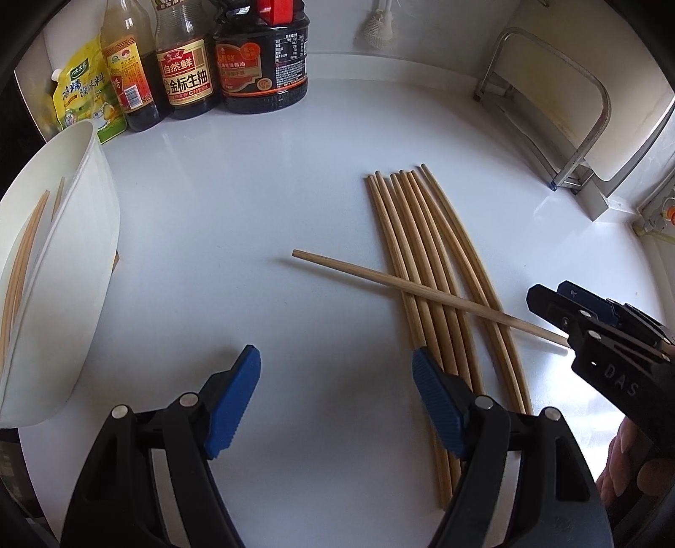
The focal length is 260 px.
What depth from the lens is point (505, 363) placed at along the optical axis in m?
0.135

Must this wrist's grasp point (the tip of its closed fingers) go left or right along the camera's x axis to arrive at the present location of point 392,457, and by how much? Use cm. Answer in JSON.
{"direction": "right", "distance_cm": 3.0}

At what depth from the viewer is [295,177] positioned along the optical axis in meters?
0.186

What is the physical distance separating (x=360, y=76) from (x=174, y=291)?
0.352 meters

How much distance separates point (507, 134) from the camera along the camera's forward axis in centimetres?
26.8

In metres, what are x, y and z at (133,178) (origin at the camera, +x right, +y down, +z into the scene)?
(-0.199, -0.104, 0.180)

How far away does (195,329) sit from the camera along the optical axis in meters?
0.134

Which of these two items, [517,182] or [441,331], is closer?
[441,331]

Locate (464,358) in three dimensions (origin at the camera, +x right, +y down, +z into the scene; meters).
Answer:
(0.076, 0.044, 0.136)

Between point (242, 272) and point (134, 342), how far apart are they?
0.288 feet

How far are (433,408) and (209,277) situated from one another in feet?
0.463

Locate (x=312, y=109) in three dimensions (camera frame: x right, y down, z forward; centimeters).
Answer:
(-2.6, -18.8, 23.2)

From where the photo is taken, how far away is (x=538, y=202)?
212 mm

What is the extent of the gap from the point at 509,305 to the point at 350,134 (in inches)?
7.91

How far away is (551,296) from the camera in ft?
0.386

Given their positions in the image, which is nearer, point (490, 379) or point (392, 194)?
point (490, 379)

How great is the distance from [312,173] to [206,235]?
93 millimetres

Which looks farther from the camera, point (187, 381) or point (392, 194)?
point (392, 194)

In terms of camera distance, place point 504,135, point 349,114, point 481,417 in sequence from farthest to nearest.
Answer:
point 504,135 → point 349,114 → point 481,417

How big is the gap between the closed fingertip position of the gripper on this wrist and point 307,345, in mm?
17

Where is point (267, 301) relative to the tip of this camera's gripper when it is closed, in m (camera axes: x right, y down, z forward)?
(-0.039, -0.025, 0.014)

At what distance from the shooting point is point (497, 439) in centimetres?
5.3

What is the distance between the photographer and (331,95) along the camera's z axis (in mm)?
249

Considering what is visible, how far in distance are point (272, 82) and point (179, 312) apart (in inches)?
8.88

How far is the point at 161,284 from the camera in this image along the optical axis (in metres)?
0.142

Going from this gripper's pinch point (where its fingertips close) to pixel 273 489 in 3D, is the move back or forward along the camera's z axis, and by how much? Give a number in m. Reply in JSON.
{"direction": "back", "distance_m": 0.029}

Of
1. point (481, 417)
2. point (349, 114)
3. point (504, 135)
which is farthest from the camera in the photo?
point (504, 135)
